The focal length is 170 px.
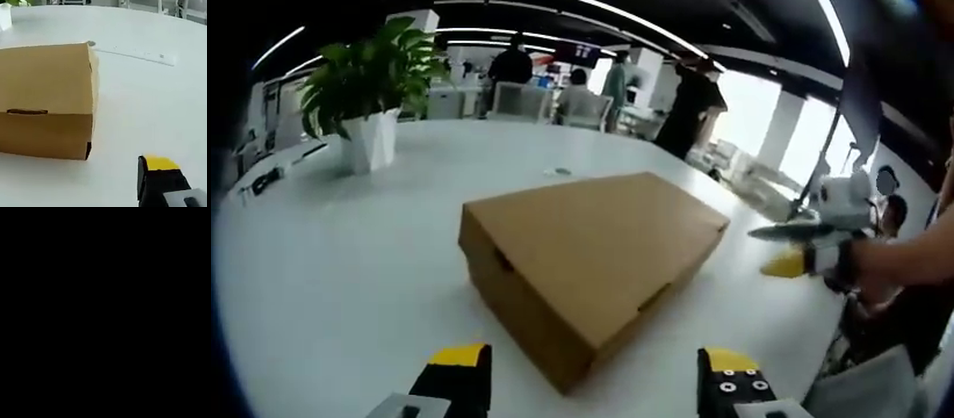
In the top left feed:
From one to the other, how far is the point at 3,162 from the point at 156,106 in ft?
0.853

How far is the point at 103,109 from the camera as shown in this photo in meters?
0.283

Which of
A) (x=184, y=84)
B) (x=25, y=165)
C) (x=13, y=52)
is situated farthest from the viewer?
(x=184, y=84)

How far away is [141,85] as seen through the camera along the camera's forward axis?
33.7cm

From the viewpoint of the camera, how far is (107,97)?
1.005ft

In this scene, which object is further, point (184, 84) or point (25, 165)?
point (184, 84)

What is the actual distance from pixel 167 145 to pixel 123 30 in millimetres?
462

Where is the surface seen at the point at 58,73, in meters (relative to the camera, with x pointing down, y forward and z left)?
(-0.035, 0.188, 0.051)

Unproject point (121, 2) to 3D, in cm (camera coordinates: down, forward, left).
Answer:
(-197.3, 299.2, -49.9)

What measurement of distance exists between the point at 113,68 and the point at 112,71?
0.047 feet

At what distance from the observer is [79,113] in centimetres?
14.4

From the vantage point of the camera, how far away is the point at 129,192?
18.4 cm

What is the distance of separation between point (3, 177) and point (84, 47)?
21.6 cm

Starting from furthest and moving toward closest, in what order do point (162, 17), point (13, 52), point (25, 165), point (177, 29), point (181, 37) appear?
point (162, 17) > point (177, 29) > point (181, 37) > point (13, 52) > point (25, 165)

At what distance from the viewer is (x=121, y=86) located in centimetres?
33.1

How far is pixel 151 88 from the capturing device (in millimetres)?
332

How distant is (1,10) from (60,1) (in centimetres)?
309.0

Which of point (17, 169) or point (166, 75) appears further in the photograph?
point (166, 75)

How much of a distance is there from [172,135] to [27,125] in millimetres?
211

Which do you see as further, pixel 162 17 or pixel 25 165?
pixel 162 17

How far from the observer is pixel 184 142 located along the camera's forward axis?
24.0 cm

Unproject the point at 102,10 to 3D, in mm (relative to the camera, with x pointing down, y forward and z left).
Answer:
(-488, 813, -25)

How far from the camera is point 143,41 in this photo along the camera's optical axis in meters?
0.504
